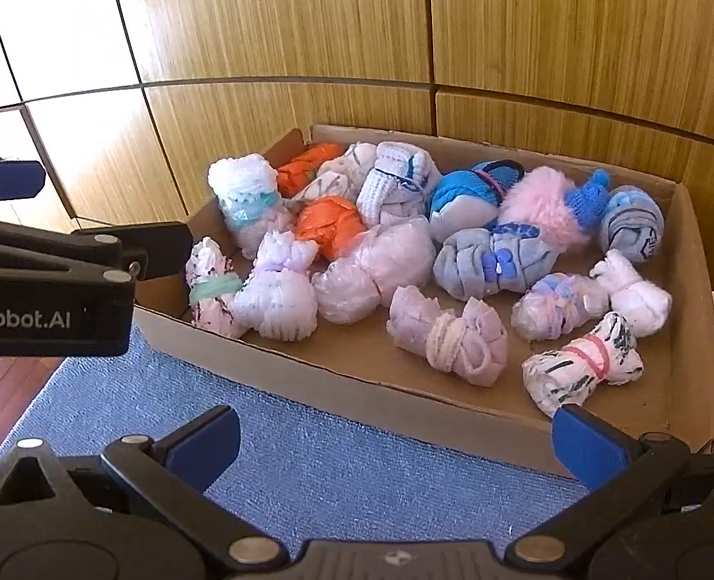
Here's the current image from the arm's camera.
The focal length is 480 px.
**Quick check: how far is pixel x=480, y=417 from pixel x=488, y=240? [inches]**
Around 4.5 in, point to point.

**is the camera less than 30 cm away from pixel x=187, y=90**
No.

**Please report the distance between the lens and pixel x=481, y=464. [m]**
About 0.190 m from the camera.

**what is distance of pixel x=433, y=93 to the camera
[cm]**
Roughly 33.2 cm.

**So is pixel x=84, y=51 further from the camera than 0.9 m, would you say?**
No.

